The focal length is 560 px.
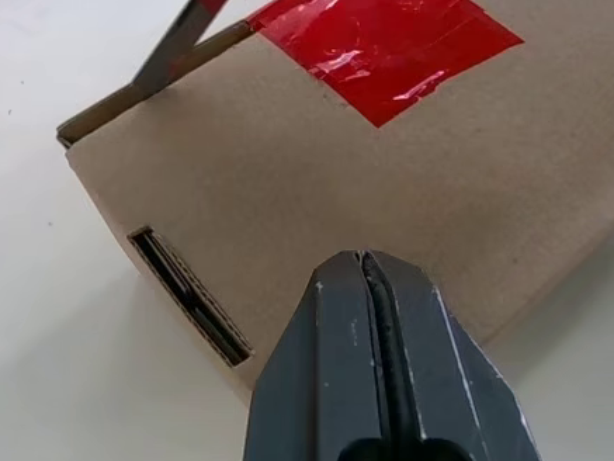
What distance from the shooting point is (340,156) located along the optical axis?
120 millimetres

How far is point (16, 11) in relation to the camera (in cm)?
23.5

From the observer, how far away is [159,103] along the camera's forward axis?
13.1 centimetres

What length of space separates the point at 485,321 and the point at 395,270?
1.13 inches

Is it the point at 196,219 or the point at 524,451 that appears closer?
the point at 524,451

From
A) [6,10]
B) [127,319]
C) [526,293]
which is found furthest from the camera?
[6,10]

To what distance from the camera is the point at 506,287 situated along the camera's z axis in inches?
4.06

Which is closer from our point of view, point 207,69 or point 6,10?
point 207,69

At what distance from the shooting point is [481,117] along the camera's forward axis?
123mm

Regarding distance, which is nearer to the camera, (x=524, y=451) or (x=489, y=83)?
(x=524, y=451)

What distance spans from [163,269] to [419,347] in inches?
2.49

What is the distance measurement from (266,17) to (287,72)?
2.0cm

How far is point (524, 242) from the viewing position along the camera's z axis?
10.7 cm

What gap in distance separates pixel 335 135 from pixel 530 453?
81 millimetres

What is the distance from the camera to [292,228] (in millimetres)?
112

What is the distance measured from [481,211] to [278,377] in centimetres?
6.4

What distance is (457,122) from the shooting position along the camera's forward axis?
12.2 cm

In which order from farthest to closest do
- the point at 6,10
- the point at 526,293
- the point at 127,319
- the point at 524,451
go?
1. the point at 6,10
2. the point at 127,319
3. the point at 526,293
4. the point at 524,451

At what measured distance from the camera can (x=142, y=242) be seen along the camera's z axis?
0.375 ft

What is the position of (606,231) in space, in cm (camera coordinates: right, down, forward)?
(5.9, 0.0, 10.7)

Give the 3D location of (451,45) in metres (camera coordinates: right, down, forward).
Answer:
(0.035, -0.045, 0.132)

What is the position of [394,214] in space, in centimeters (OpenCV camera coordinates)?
(1.8, -0.3, 11.2)

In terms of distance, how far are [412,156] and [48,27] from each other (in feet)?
0.593
